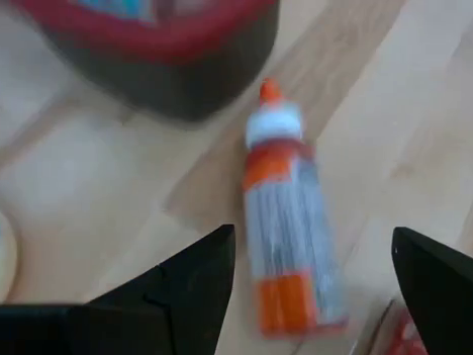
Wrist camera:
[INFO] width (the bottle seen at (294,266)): 3 cm
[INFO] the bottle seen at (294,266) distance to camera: 12 cm
